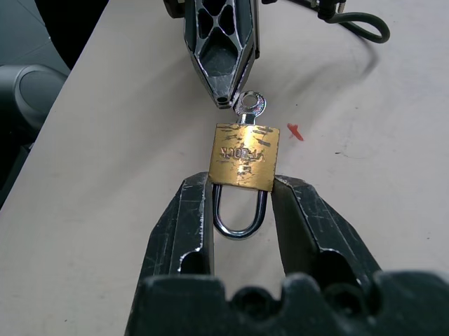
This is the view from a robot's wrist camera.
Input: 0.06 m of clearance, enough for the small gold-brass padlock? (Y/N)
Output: Y.
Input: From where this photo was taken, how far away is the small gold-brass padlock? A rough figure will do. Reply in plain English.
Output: About 0.10 m from the camera.
